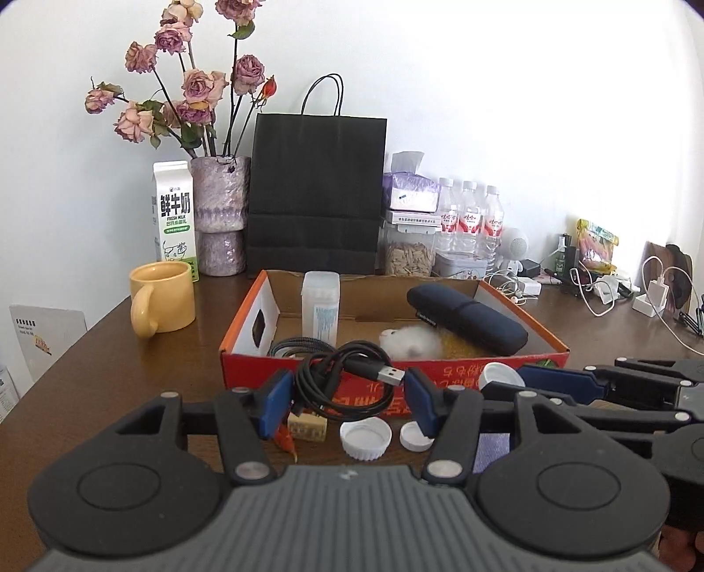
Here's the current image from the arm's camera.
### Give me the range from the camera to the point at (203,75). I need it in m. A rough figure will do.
0.41 m

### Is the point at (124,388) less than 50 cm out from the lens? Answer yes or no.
yes

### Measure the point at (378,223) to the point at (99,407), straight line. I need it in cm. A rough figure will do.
55 cm

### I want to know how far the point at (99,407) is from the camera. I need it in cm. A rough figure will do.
24 cm

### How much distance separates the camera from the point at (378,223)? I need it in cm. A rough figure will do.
62 cm

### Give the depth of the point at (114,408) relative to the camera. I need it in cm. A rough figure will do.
25 cm

